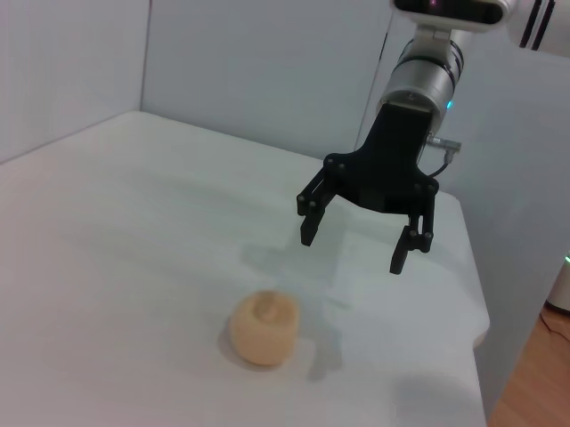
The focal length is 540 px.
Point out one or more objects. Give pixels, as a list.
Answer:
- pastry (264, 330)

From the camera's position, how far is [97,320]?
52.0 cm

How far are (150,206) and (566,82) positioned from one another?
2.303 ft

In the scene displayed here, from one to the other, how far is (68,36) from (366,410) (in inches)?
27.21

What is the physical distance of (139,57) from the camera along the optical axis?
3.497 ft

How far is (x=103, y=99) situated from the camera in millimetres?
983

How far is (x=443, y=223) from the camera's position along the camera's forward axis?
91.4cm

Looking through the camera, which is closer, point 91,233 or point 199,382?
point 199,382

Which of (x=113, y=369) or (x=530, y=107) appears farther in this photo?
(x=530, y=107)

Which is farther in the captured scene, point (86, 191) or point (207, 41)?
point (207, 41)

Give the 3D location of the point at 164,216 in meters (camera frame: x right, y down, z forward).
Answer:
(-0.156, 0.001, 0.736)

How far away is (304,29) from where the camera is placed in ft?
3.27

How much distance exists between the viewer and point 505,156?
3.207 ft

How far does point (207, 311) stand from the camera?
56.5 cm

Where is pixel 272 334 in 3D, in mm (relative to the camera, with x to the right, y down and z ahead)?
(-6, 106, 483)

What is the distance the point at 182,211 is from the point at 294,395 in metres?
0.36

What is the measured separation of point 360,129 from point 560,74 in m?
0.34

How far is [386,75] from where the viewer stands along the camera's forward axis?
986mm
